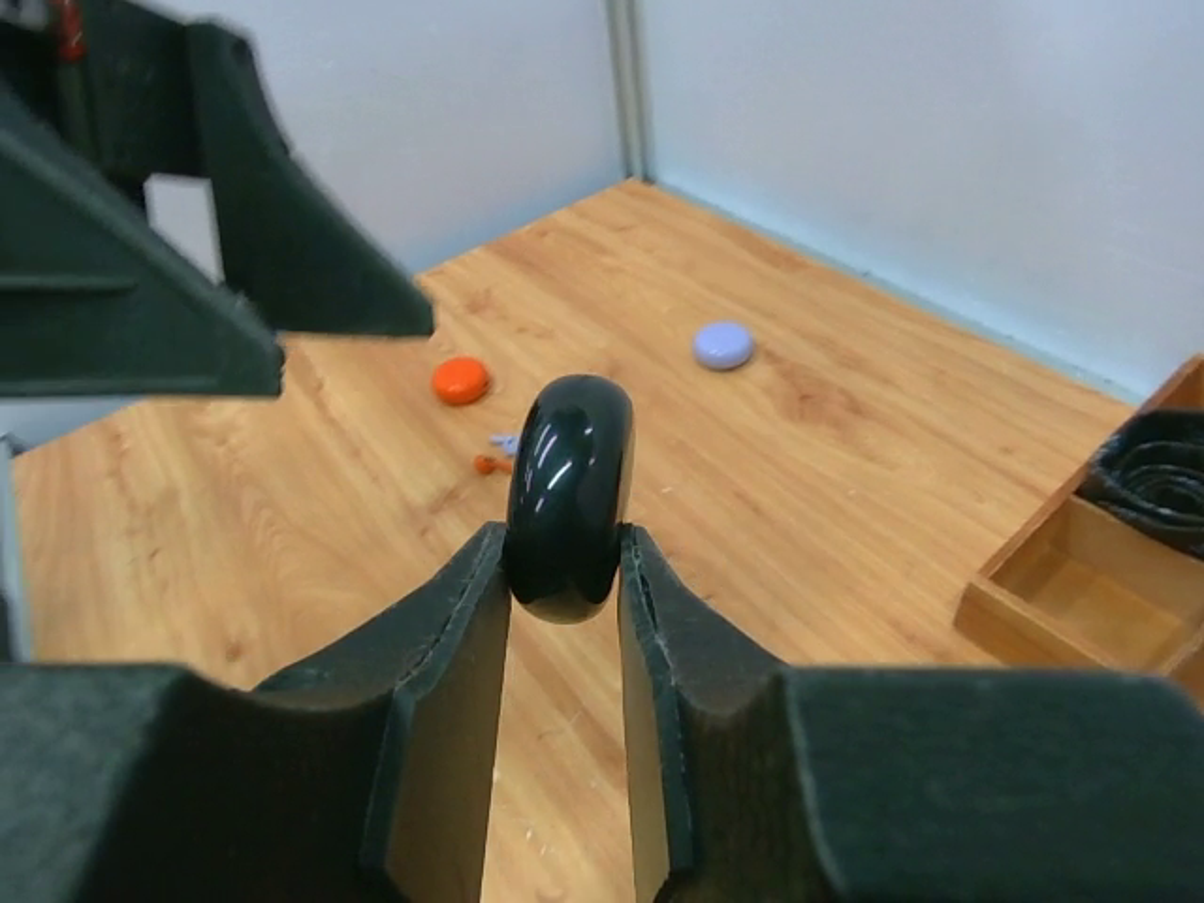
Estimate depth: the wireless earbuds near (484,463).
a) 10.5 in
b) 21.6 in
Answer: b
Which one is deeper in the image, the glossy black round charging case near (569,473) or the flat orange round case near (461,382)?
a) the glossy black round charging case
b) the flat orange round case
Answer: b
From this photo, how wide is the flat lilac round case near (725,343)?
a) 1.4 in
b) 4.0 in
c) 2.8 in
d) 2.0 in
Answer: d
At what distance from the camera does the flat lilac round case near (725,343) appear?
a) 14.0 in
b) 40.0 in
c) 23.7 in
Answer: c
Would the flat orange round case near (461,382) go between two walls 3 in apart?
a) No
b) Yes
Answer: b
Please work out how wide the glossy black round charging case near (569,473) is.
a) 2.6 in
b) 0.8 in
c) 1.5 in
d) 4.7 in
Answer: b
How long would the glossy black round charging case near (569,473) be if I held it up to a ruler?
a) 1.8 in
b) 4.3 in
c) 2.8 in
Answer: a
